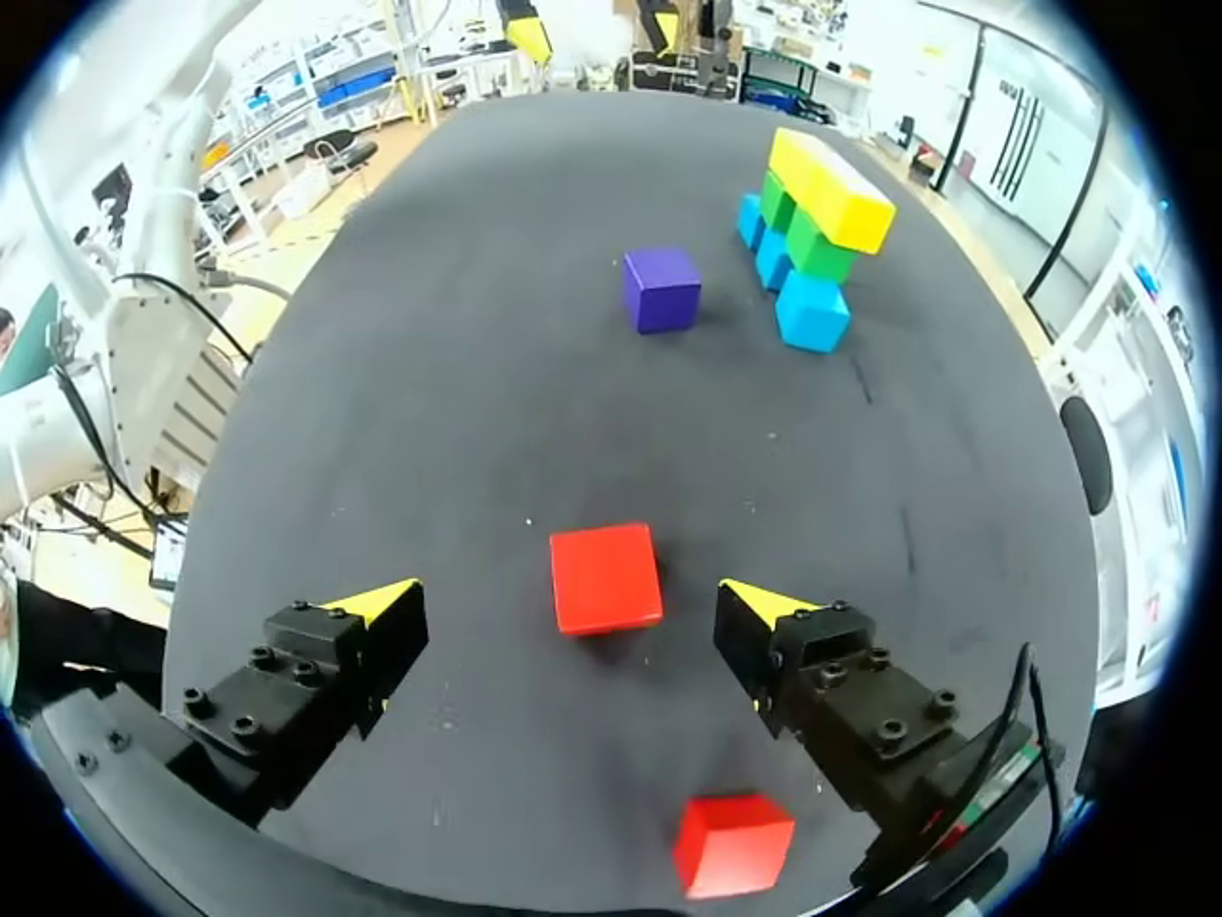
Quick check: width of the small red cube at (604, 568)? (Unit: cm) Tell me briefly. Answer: Close to 3 cm.
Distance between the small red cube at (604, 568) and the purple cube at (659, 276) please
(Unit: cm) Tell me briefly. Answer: Best guess: 13 cm.
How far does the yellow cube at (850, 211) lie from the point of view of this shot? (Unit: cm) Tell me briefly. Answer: 13 cm.
